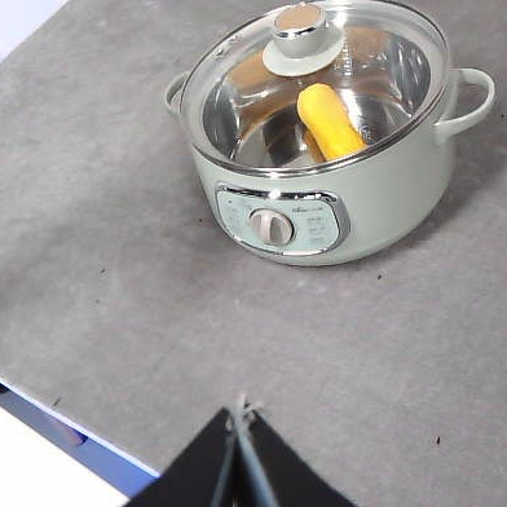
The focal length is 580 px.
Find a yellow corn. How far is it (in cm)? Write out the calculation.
Pixel: (320, 109)
Edge pixels: (310, 131), (345, 111)
Size in pixels = sqrt((345 - 310)^2 + (131 - 111)^2) = 40 px
Physical size ≈ 3.6 cm
Distance = focal length * physical size / size in pixels = 580 * 3.6 / 40 = 52.2 cm
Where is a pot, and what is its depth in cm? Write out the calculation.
Pixel: (294, 206)
Edge pixels: (215, 217), (441, 33)
Size in pixels = sqrt((441 - 215)^2 + (217 - 33)^2) = 291 px
Physical size ≈ 24.4 cm
Distance = focal length * physical size / size in pixels = 580 * 24.4 / 291 = 48.6 cm
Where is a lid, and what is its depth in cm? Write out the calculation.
Pixel: (378, 52)
Edge pixels: (181, 119), (448, 52)
Size in pixels = sqrt((448 - 181)^2 + (119 - 52)^2) = 275 px
Physical size ≈ 23.4 cm
Distance = focal length * physical size / size in pixels = 580 * 23.4 / 275 = 49.4 cm
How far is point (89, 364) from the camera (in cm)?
56.8
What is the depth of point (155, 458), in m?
0.495
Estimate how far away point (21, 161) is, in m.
0.783
